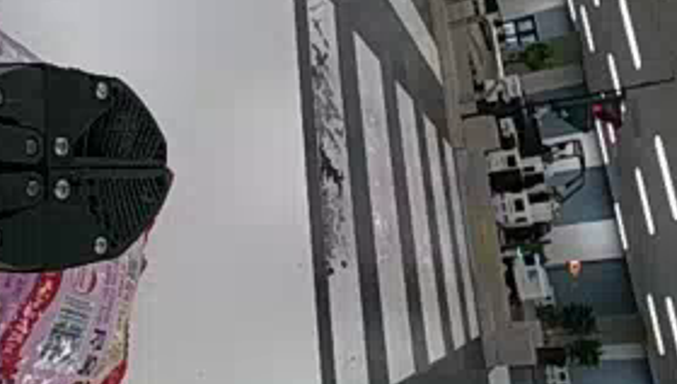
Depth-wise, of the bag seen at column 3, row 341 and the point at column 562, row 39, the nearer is the bag seen at column 3, row 341.
